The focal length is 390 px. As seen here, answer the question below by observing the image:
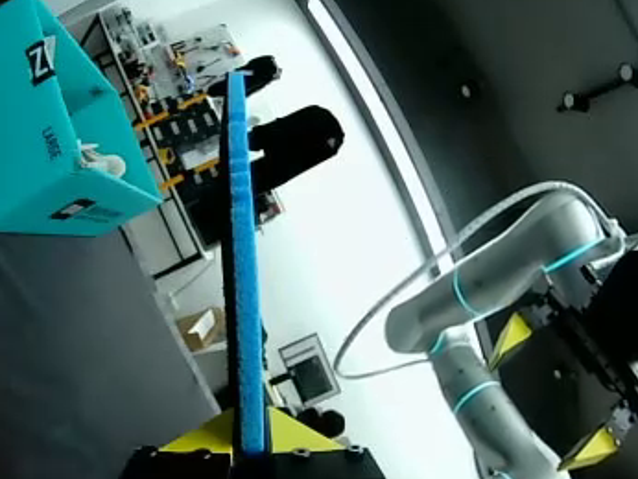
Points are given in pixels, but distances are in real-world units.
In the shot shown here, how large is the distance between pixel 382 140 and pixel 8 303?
3.461m

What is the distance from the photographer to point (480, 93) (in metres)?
2.997

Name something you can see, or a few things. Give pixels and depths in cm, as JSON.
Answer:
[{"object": "insole", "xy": [246, 255], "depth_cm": 8.8}]

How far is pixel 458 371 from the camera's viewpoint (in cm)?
61.9

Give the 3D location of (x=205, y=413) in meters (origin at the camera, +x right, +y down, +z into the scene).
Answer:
(-0.274, 0.437, 0.875)

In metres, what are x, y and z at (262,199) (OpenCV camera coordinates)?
(-0.422, -0.302, 2.926)

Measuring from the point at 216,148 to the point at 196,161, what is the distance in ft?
0.607

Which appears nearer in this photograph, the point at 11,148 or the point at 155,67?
the point at 11,148

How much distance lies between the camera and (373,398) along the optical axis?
134.90 inches

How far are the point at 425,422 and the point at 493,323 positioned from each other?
1.202 m

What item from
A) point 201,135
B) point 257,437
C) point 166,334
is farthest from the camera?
point 201,135

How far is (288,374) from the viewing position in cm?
307.4

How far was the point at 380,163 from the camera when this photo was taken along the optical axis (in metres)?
3.529

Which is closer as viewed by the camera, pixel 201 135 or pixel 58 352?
pixel 58 352

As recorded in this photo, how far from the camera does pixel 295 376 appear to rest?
126.35 inches

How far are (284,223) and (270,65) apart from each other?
133.3cm

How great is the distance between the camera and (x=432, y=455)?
3.537m

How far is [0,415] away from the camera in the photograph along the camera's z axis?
9.15 inches
